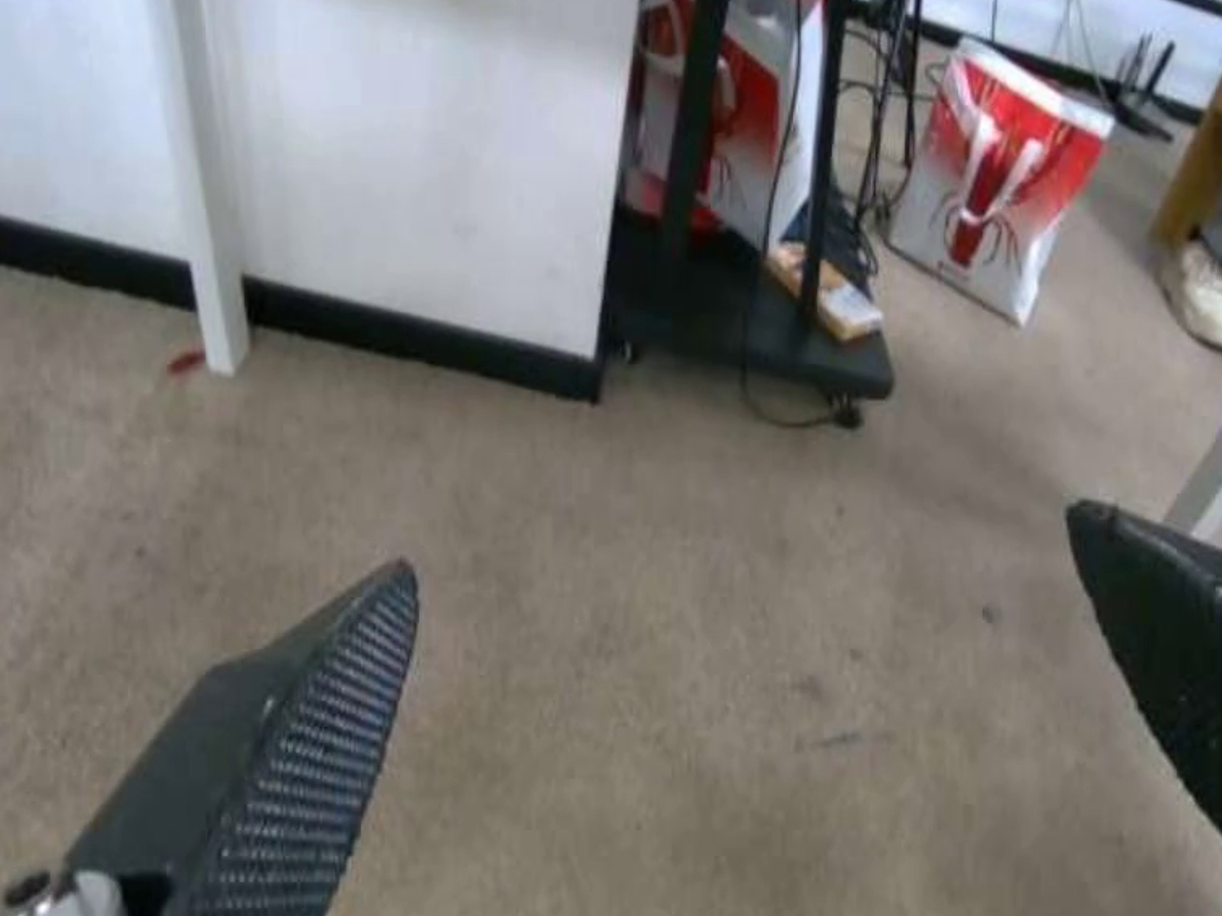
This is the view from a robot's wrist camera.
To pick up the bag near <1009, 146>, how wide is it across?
Probably around 0.27 meters.
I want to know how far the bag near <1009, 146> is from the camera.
Close to 1.37 meters.
